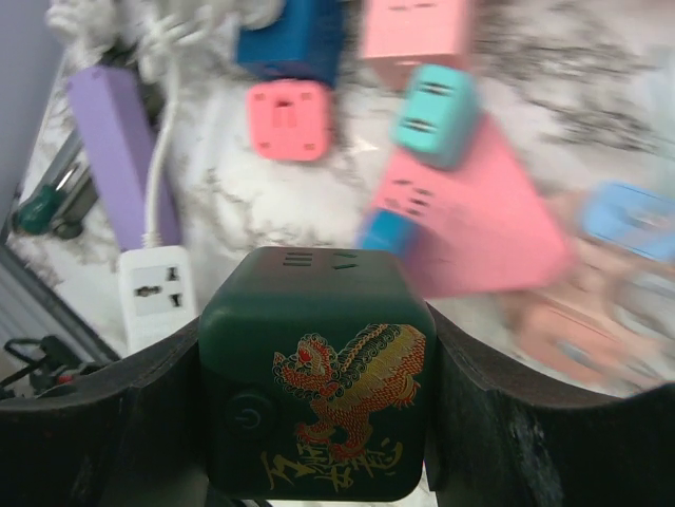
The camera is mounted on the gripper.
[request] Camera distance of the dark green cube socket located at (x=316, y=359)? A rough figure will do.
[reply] 9 cm
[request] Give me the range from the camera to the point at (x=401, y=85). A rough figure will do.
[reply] 28 cm
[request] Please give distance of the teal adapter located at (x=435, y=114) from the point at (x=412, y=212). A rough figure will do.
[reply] 6 cm
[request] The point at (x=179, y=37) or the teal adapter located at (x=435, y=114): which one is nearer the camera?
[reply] The teal adapter located at (x=435, y=114)
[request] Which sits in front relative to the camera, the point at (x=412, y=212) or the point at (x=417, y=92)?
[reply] The point at (x=417, y=92)
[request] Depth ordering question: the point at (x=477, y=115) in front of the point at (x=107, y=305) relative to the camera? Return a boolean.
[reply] True
